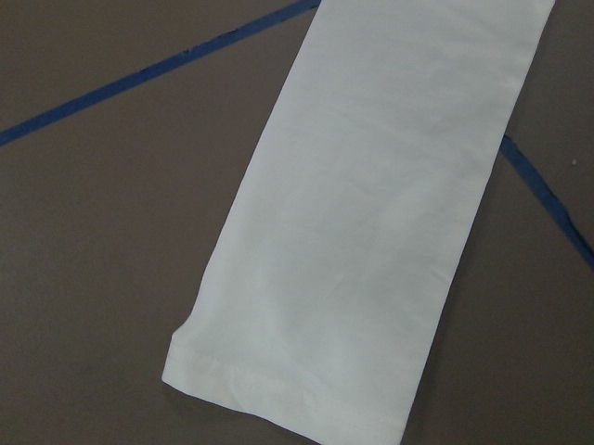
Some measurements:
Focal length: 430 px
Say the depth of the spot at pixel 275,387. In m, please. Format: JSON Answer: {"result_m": 0.206}
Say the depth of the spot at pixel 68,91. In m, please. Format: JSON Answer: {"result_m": 0.268}
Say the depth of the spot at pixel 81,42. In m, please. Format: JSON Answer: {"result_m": 0.279}
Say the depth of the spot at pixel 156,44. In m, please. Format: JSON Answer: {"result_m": 0.276}
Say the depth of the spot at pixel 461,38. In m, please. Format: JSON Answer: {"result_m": 0.260}
